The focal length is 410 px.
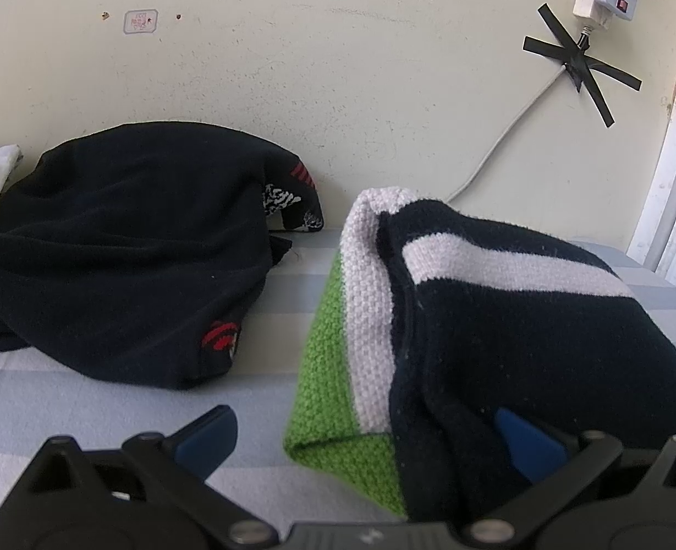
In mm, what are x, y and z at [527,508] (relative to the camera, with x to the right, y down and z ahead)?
(33, 41, 58)

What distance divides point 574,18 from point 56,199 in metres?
0.614

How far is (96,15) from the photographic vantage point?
0.293 meters

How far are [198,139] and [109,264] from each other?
14.5 centimetres

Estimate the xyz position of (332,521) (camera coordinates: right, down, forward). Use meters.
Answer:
(-0.004, 0.097, 0.141)

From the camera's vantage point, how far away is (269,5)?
33.7cm

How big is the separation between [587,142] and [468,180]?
0.204m

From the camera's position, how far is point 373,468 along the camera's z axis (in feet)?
0.419

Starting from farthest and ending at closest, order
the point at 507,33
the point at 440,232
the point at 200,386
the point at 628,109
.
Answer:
the point at 628,109, the point at 507,33, the point at 200,386, the point at 440,232

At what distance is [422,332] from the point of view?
0.436ft

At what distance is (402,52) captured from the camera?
38.5cm

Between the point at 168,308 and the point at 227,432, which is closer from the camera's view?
the point at 227,432

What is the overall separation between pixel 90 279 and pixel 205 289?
0.085 m

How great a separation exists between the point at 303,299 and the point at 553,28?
0.447m

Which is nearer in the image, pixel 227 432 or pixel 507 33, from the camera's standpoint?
pixel 227 432

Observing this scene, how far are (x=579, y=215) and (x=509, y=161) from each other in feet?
0.545

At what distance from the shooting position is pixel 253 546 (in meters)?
0.053

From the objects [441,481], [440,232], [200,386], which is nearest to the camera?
[441,481]

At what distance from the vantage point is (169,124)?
34.6cm

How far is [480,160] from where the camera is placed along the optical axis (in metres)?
0.460

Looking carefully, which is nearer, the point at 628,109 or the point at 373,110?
the point at 373,110

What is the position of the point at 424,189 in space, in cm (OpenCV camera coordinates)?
(9.9, -10.1, 46.4)

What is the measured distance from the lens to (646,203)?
1.801 ft
